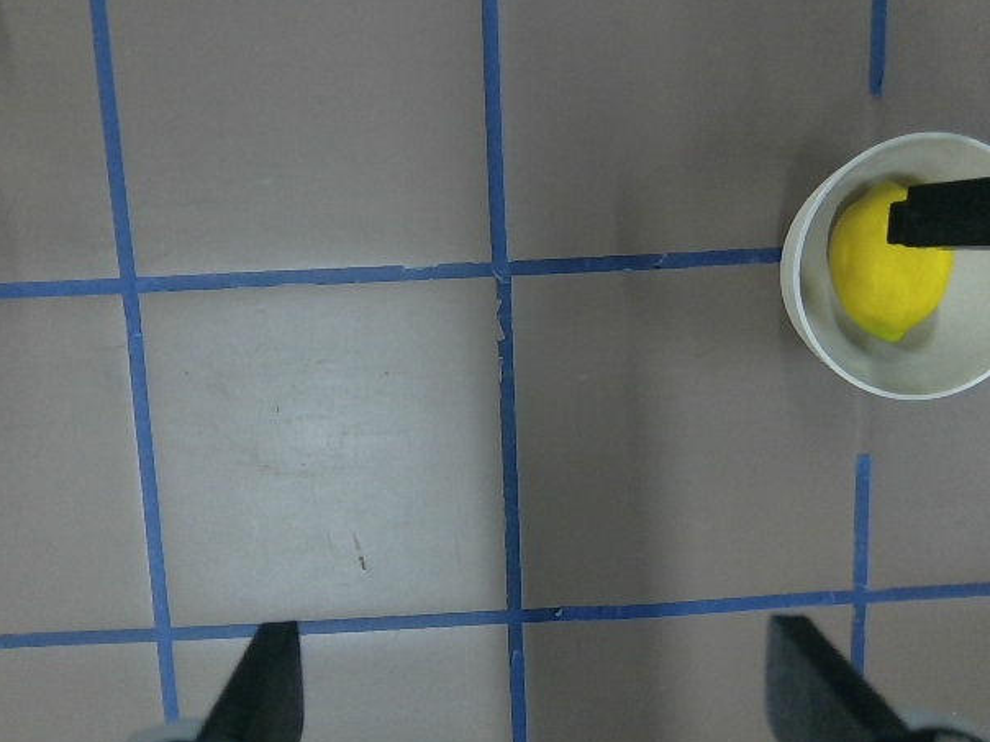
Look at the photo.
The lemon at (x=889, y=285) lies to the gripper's right.
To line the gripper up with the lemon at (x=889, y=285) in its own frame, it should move 9.1 in to the right and 2.7 in up.
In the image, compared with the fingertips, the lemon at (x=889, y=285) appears higher.
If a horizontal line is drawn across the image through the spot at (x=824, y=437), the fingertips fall below it.
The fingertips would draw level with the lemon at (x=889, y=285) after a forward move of 11.6 in.
